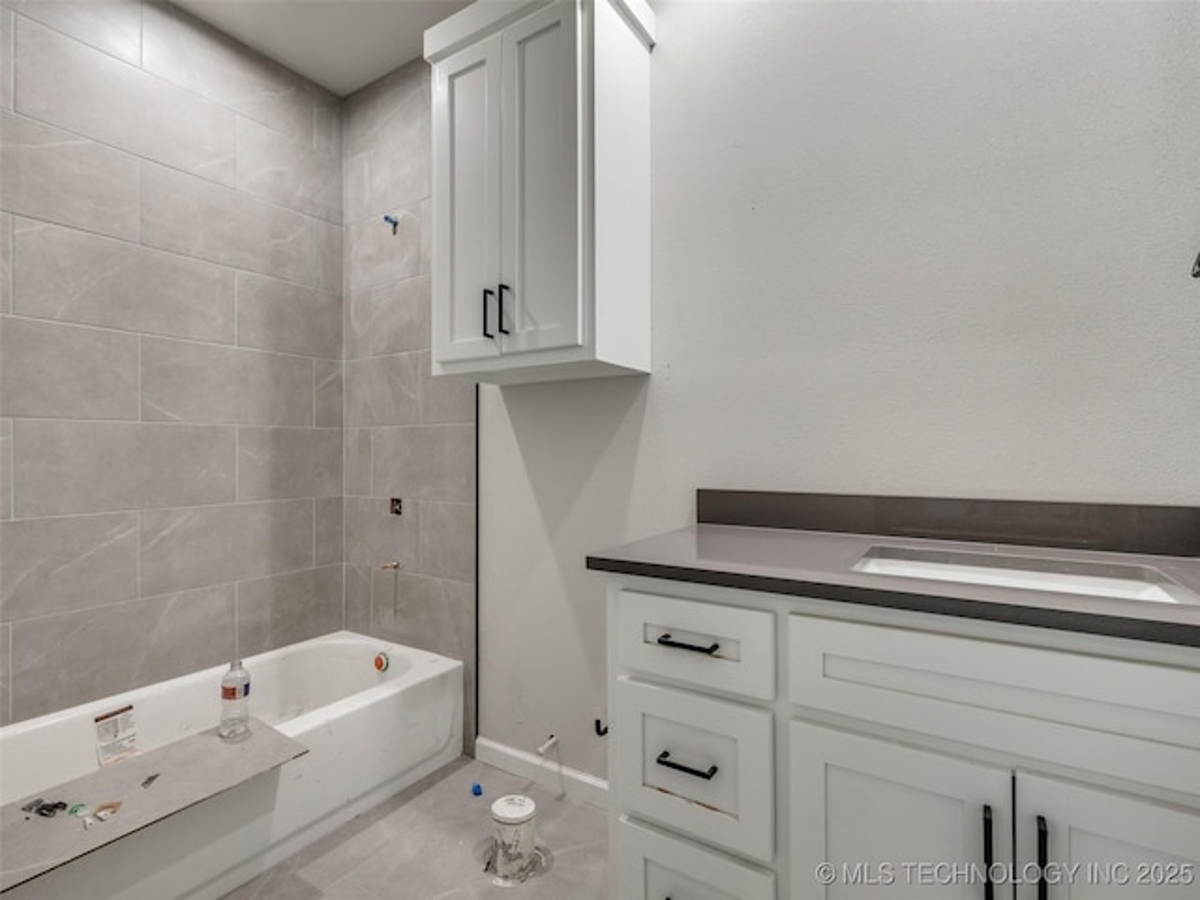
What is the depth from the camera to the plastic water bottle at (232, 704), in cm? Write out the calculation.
Edges: (236, 659), (233, 740)
Actual span parallel to the image plane ~ 23.0 cm
Apparent span = sqrt((236 - 233)**2 + (740 - 659)**2) = 81 px
Focal length ~ 600 px
Distance = focal length * actual span / apparent span = 600 * 23.0 / 81 = 170.4 cm
